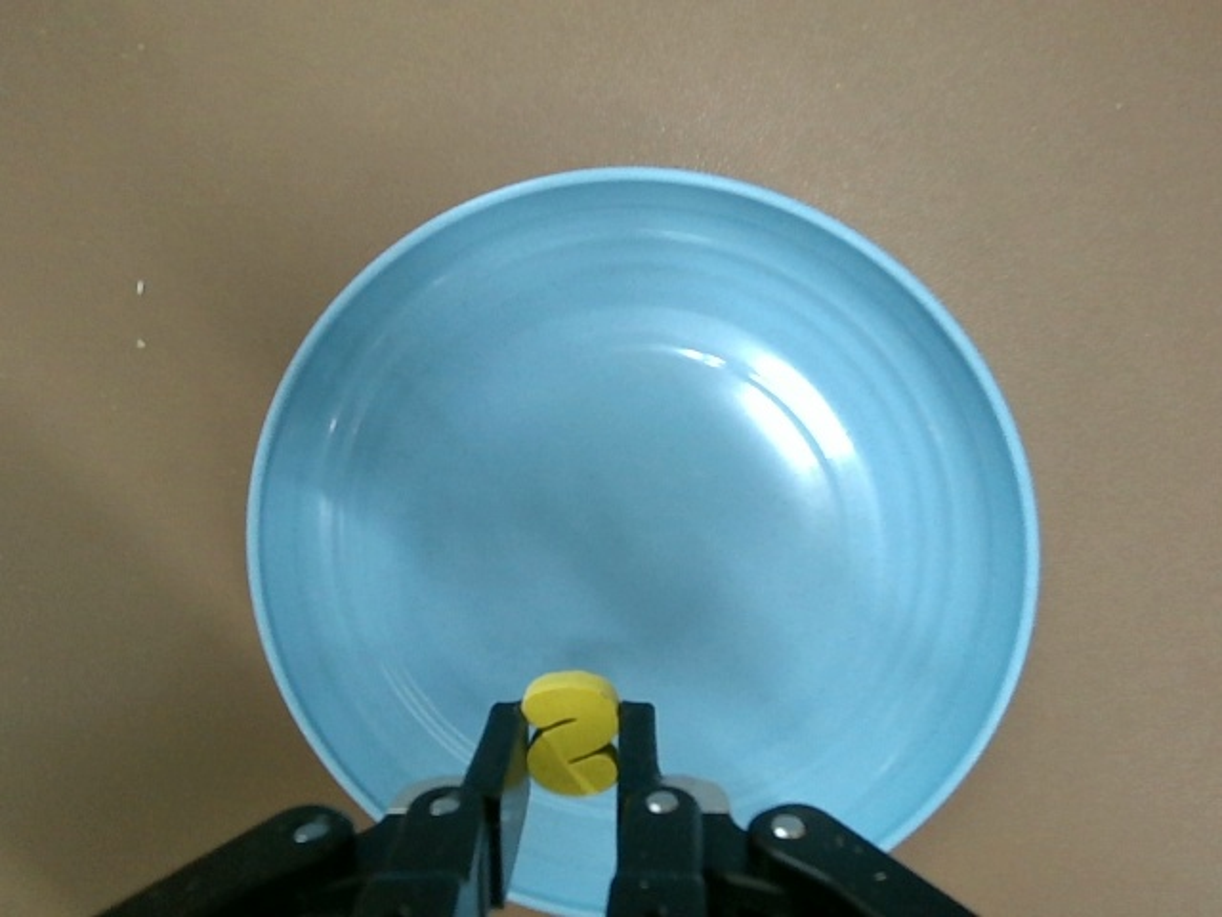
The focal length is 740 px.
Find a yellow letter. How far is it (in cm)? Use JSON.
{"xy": [569, 707], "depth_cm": 15.3}
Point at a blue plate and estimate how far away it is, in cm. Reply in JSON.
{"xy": [634, 425], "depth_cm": 19.7}
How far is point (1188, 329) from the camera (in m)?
0.188
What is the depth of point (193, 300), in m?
0.207
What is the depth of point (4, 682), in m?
0.236
